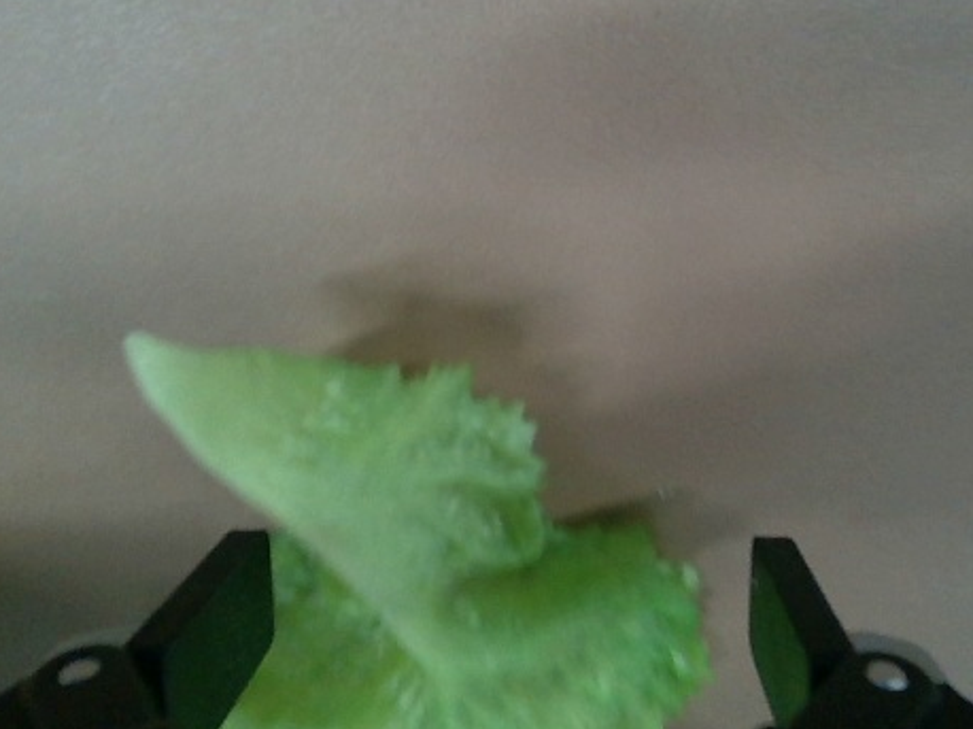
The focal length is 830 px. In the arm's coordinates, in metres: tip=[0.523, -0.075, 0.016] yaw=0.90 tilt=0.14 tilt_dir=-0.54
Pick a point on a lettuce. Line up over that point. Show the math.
Lettuce: pixel (455, 630)
Going straight down, the gripper lands at: (518, 555)
Gap right in the picture ≈ -0.012 m
Gap up in the picture ≈ -0.009 m
Picture right, in the arm's axes = (cos(yaw), sin(yaw)) = (cos(0.90), sin(0.90)) = (0.622, 0.783)
Picture up, in the arm's axes = (-sin(yaw), cos(yaw)) = (-0.783, 0.622)
Move = gap right * picture right + gap up * picture up = -0.012 * (0.622, 0.783) + (-0.009) * (-0.783, 0.622) = (0.000, -0.015) m
Goal = tip + move = (0.523, -0.075) + (0.000, -0.015) = (0.523, -0.090) m
Distance to move = sqrt(0.000^2 + (-0.015)^2) = 0.015 m
Already lined up (within 0.02 m)? 0.015 < 0.02, so yes
